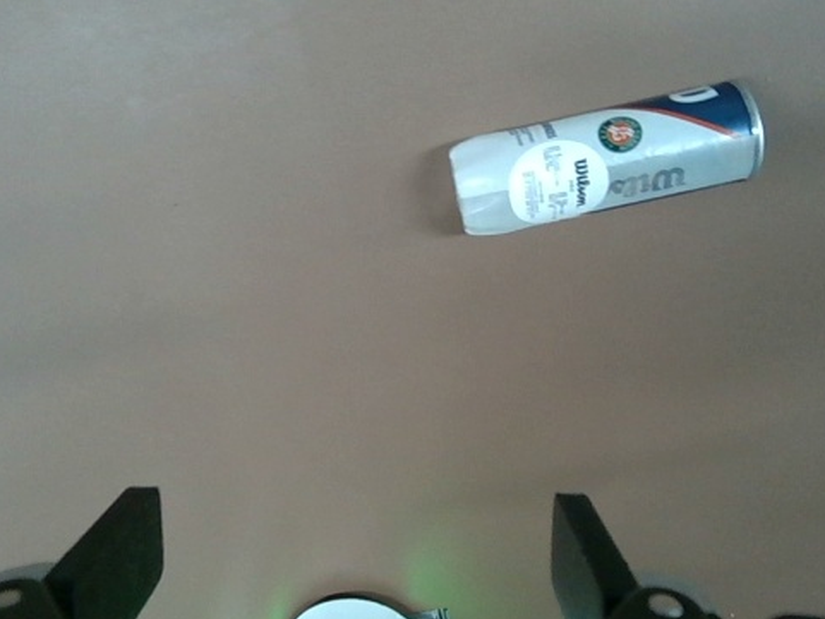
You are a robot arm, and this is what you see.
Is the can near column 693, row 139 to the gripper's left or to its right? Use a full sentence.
With the gripper as reference, the can near column 693, row 139 sits to the right.
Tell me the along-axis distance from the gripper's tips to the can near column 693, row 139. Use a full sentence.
In the pointing direction, the distance still to close between the jaws and the can near column 693, row 139 is 12.0 inches.
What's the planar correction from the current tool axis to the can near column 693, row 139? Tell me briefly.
Move 8.3 inches right and 5.2 inches up.
